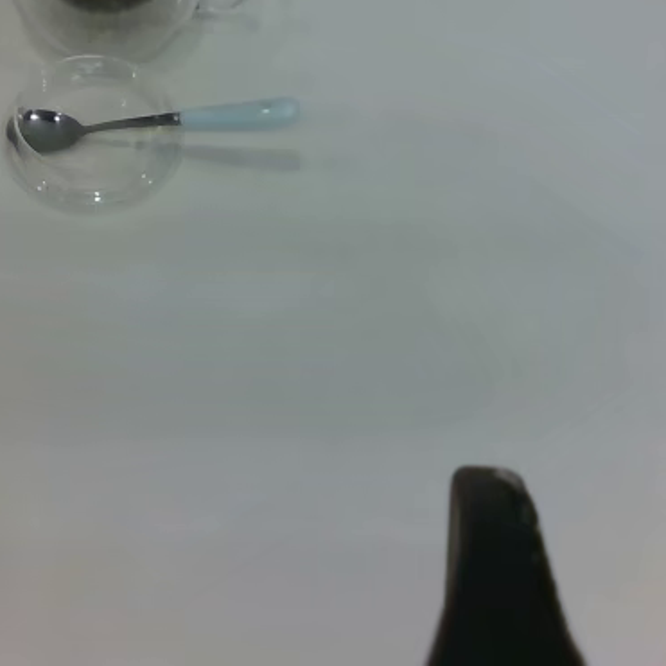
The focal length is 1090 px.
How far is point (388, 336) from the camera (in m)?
0.511
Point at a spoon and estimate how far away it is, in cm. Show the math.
Location: (51, 131)
Edges: (20, 132), (295, 119)
Size in pixels = sqrt((295 - 20)^2 + (132 - 119)^2) = 275 px
Actual size: about 14.0 cm
Depth = focal length * actual size / size in pixels = 1090 * 14.0 / 275 = 55.5 cm
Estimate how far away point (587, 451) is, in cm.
48.9
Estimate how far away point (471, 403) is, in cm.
49.7
